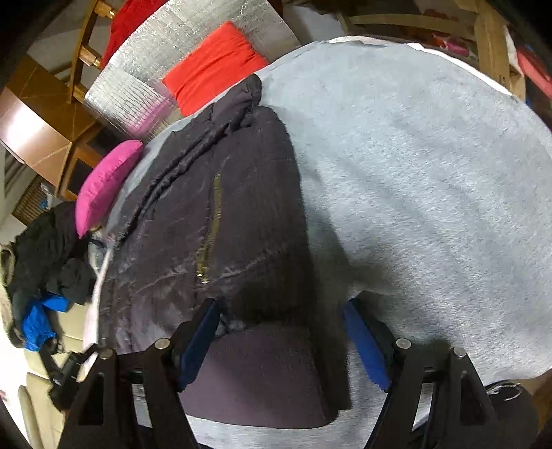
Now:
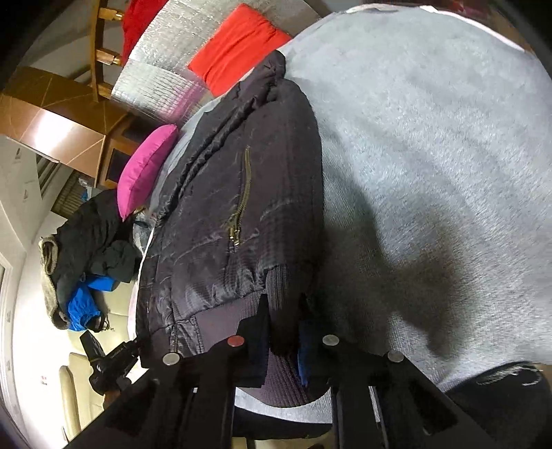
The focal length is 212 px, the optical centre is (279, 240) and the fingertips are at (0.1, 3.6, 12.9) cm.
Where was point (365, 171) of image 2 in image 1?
[351, 218]
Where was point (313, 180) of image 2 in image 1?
[295, 222]
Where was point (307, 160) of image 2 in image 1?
[287, 199]
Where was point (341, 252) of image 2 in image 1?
[325, 302]
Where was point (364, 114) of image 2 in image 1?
[346, 154]
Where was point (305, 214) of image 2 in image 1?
[288, 263]
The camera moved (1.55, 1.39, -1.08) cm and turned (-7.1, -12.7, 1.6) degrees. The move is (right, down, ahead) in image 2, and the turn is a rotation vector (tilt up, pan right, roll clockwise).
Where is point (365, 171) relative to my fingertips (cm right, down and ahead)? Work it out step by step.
In image 1: (351, 218)
Lens distortion: too large to triangulate
Depth by eye ≈ 12.7 cm
Right of the camera ≈ 5.7 cm
Down from the camera ≈ -4.6 cm
From the fingertips = (right, down, depth) - fingertips = (5.7, -4.6, 12.7) - (0.1, 3.6, 12.9) = (5.6, -8.2, -0.2) cm
Is that point where the fingertips would close? no
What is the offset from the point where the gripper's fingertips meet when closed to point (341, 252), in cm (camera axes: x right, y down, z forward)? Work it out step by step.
In image 1: (325, 302)
Lens distortion: small
Corrected for the turn = (325, 302) rotated by (7.1, 12.7, -1.6) degrees = (377, 276)
Shift in x = 377 - 341 = 36 px
Pixels from centre = 377 - 279 = 98 px
Depth = (focal length × move right - pixels from centre × move ahead) / shift = (212 × 1.55 - 98 × (-1.08)) / 36 = (328.6 - (-105.84)) / 36 = 434.44 / 36 = 12.1 cm
Right of the camera = (x - centre x) × depth / focal length = (341 - 279) × 12.1 / 212 = 3.5 cm
Down from the camera = (y - centre y) × depth / focal length = (252 - 240) × 12.1 / 212 = 0.7 cm
From the fingertips = (right, down, depth) - fingertips = (3.5, 0.7, 12.1) - (0.1, 3.6, 12.9) = (3.4, -2.9, -0.8) cm
Is that point where the fingertips would close? no
